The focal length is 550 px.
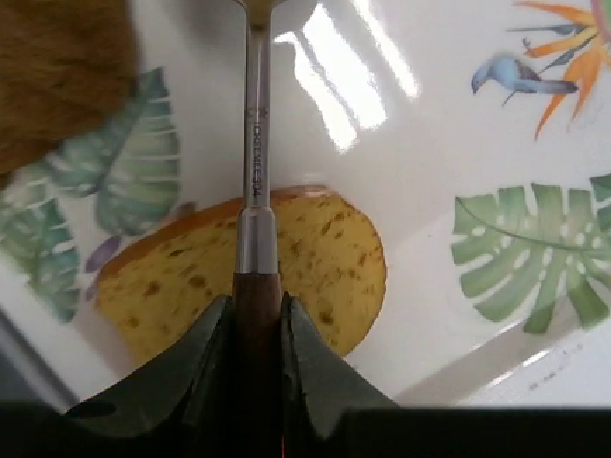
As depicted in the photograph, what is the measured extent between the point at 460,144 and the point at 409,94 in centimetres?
3.0

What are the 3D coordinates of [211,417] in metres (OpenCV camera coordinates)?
(-0.015, 0.030, 0.087)

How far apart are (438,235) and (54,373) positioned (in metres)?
0.186

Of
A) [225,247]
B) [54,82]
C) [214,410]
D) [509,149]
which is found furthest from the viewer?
[509,149]

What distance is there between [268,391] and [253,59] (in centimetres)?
7.4

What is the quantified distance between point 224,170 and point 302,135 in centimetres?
3.5

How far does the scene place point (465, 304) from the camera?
0.254 metres

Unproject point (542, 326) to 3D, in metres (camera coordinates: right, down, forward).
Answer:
(0.108, 0.045, 0.253)

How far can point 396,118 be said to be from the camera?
0.226 m

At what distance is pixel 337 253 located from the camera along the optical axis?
8.49 inches

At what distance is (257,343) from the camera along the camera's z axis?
118mm

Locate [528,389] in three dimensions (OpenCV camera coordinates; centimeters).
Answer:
(11.0, 8.0, 27.3)

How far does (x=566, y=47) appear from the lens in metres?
0.225

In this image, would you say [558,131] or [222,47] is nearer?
[222,47]

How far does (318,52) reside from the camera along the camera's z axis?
0.217m

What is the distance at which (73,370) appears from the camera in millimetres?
248

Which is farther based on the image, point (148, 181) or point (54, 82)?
point (148, 181)

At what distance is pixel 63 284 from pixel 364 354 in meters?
0.139

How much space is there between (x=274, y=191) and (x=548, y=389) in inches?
6.71

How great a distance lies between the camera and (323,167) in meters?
0.229

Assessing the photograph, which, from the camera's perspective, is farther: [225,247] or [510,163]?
[510,163]

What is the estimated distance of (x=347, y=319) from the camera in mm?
223

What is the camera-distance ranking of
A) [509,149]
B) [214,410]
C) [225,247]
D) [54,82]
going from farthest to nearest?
[509,149] → [225,247] → [54,82] → [214,410]
